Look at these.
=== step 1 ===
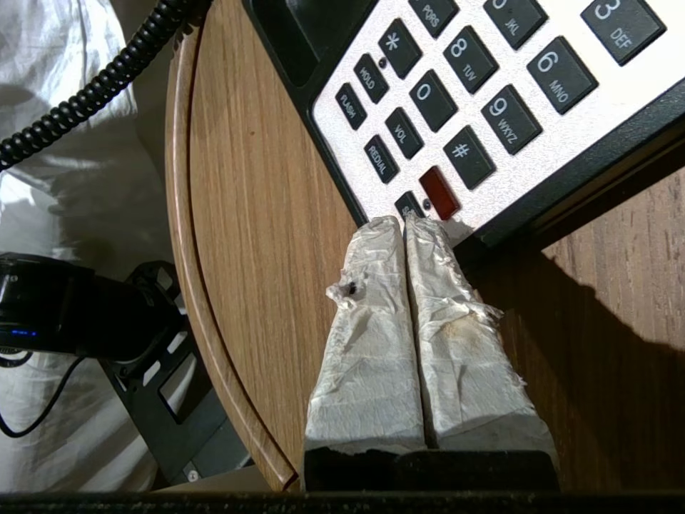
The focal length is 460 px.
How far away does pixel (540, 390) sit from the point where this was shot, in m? approx. 0.156 m
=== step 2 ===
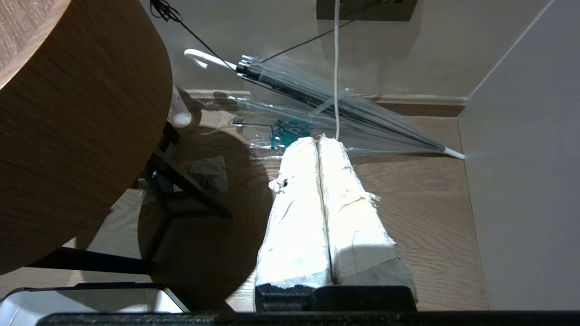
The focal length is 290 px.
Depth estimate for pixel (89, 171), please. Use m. approx. 0.257 m
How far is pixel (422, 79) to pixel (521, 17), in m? approx. 0.216 m
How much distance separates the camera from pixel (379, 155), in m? approx. 0.794 m
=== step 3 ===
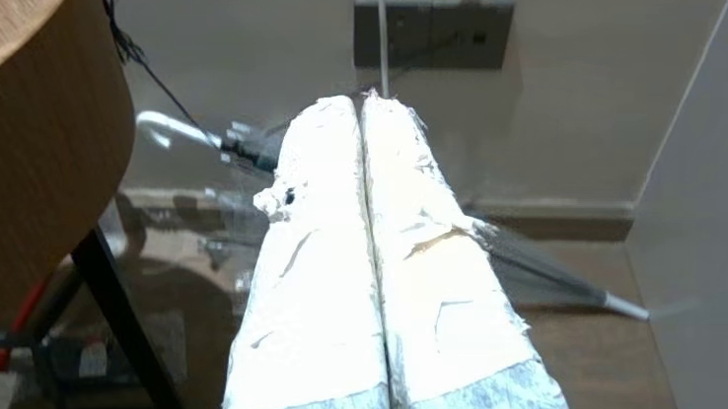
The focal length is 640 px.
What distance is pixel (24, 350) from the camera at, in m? approx. 0.871 m
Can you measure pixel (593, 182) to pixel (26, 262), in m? approx. 0.776 m
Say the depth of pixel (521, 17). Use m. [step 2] approx. 0.531 m
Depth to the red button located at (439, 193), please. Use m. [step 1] approx. 0.135 m
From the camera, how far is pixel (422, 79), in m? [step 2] approx. 0.710 m
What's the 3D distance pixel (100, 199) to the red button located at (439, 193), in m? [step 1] approx. 0.499 m
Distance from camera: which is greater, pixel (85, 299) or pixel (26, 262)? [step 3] pixel (85, 299)
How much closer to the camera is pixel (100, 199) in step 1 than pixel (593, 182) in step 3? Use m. 0.414 m
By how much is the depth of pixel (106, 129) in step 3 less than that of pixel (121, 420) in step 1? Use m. 0.368 m
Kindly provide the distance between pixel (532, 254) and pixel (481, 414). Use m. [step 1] approx. 0.097 m
